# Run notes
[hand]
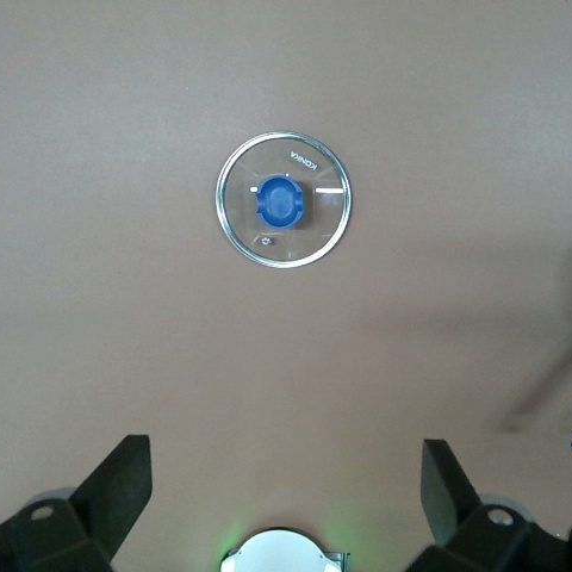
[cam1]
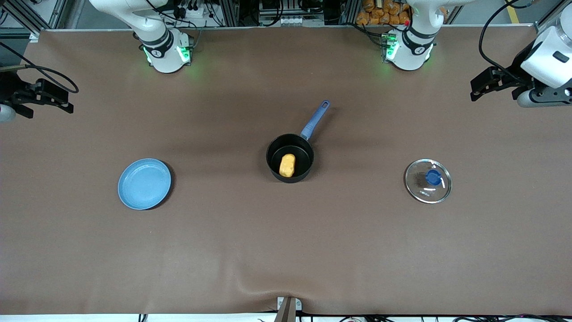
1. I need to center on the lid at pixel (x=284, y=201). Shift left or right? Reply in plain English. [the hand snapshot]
I'm going with left.
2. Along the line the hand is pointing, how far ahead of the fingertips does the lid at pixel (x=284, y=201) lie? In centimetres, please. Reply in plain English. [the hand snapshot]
That'd be 38.9 centimeters.
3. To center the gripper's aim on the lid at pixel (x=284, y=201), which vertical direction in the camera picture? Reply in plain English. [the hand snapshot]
Up from the camera's view.
